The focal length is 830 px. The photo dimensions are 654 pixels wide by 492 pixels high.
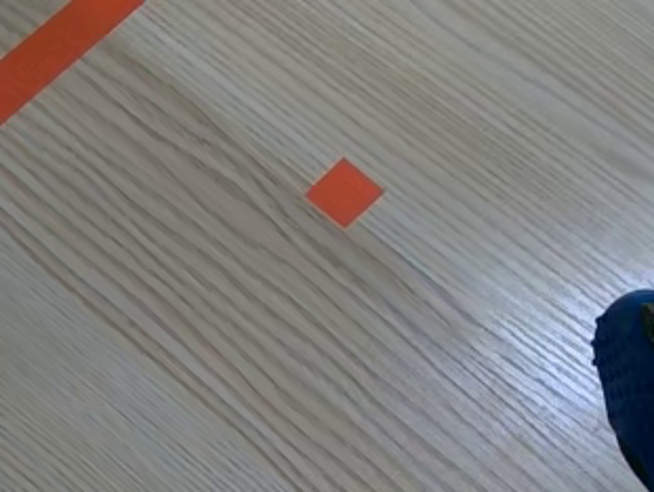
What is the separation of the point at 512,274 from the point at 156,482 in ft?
0.441

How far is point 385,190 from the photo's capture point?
0.291 metres

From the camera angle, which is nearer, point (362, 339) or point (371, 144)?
point (362, 339)

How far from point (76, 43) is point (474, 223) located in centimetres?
16.0

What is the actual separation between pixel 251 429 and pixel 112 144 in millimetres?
113

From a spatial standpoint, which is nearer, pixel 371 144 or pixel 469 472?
pixel 469 472

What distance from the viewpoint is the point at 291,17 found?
0.318 meters

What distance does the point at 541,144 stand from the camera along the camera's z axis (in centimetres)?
30.0

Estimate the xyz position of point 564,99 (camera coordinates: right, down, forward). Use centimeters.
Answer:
(8.9, -5.5, 30.8)

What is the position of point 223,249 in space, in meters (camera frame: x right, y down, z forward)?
(-0.034, 0.001, 0.280)

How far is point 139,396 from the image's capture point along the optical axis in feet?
0.850

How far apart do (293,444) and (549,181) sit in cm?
13.0

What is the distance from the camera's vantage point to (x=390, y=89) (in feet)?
1.008

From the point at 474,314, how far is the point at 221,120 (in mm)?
113

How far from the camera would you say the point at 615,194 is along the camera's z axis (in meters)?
0.293

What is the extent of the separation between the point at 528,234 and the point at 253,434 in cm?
11.6

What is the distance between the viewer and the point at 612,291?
0.279 metres

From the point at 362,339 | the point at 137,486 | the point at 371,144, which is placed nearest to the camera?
the point at 137,486

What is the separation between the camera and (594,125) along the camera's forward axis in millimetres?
305

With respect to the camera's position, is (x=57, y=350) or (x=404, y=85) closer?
(x=57, y=350)

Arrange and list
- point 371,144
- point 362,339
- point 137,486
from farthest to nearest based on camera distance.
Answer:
point 371,144 > point 362,339 > point 137,486

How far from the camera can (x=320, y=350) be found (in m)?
0.267

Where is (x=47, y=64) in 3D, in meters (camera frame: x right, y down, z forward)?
(-0.101, -0.066, 0.306)
